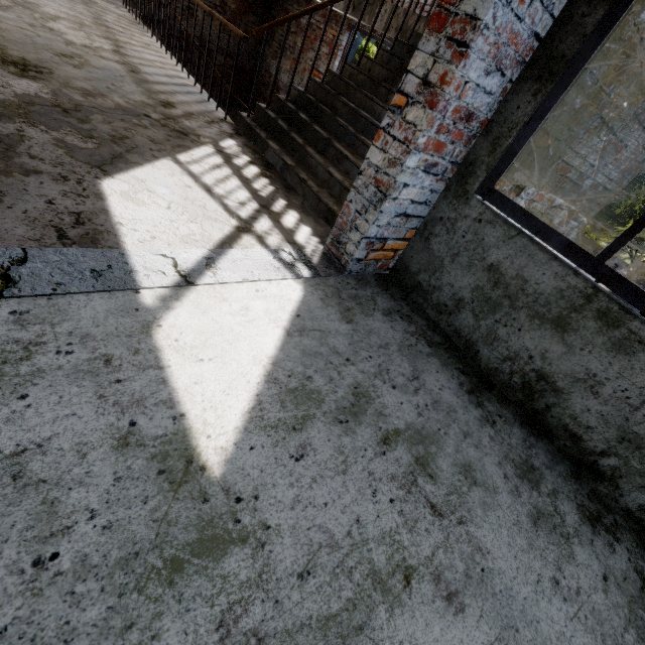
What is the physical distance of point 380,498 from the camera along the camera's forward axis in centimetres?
125

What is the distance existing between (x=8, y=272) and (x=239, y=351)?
0.95m

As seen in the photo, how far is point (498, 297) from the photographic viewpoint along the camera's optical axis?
2035mm

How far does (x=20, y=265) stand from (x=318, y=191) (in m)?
2.18

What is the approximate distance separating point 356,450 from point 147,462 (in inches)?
30.7

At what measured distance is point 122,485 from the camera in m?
0.96

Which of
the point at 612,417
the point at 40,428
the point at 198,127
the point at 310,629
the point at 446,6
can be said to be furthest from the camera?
the point at 198,127

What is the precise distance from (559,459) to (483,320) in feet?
2.93

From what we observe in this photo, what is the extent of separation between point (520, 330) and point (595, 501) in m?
0.97

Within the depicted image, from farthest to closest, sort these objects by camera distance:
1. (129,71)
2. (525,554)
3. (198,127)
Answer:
(129,71) > (198,127) > (525,554)

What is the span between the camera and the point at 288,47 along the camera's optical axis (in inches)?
348

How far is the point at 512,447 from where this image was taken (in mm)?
1759

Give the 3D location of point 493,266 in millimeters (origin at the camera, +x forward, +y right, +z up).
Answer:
(2033, 1077, 353)

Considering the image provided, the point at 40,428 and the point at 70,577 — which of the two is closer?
the point at 70,577

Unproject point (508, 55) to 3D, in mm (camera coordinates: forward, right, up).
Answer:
(1653, 953, 1367)

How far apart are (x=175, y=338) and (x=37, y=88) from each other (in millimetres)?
2651

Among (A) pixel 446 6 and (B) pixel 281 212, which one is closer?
(A) pixel 446 6

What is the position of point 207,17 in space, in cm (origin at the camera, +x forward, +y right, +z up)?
(870, -311, 822)

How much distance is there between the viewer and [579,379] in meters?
1.77

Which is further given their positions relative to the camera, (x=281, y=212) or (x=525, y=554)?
(x=281, y=212)

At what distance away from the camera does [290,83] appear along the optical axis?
3.65 metres

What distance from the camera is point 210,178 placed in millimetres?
2549

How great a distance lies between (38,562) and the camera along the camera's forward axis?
79 centimetres
